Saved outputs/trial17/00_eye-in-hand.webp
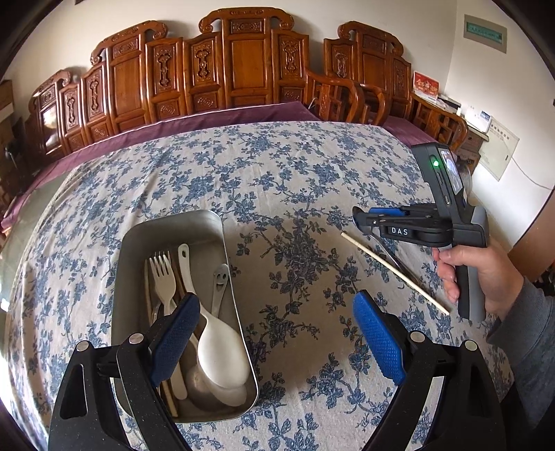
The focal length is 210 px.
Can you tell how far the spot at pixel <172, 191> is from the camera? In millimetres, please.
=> roughly 334 mm
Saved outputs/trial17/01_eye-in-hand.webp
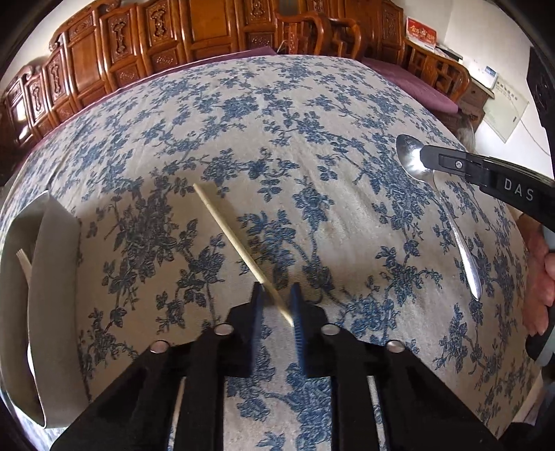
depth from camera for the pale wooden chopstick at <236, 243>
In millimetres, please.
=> roughly 144 mm
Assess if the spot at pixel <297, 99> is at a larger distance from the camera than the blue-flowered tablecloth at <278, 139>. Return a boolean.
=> true
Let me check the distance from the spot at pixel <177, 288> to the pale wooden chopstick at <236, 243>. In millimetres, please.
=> roughly 51 mm
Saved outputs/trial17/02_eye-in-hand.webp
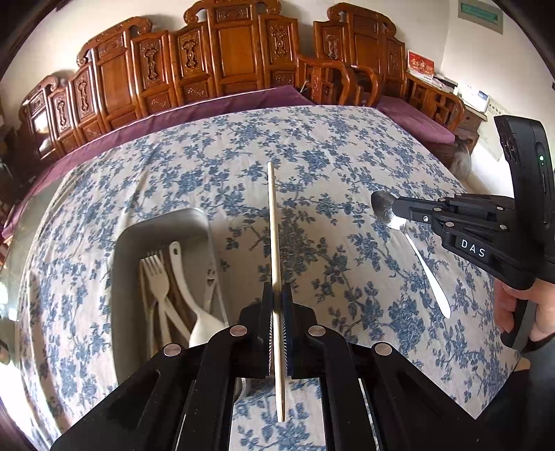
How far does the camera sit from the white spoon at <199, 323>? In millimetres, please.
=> roughly 177 mm
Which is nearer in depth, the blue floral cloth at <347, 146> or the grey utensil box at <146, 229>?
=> the grey utensil box
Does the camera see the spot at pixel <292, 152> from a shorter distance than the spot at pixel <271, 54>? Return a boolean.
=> true
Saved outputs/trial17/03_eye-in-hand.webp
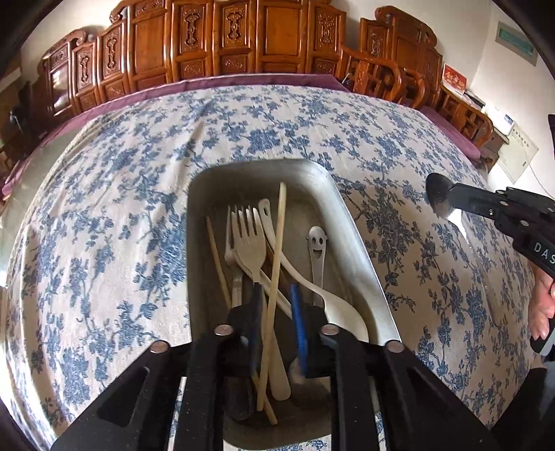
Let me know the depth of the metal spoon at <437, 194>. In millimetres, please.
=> roughly 133 mm
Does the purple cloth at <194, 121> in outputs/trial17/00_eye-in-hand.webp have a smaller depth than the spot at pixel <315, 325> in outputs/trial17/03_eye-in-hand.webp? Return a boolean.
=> false
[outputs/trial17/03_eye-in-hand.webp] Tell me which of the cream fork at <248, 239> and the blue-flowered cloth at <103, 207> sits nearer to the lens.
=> the cream fork
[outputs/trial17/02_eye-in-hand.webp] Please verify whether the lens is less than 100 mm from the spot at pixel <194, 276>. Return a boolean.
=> false
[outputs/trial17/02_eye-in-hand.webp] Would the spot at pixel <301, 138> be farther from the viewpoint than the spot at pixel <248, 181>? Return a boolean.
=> true
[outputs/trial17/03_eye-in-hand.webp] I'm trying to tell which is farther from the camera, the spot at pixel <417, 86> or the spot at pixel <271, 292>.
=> the spot at pixel <417, 86>
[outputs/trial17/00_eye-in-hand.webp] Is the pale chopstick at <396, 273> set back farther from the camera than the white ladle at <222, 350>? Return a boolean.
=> true
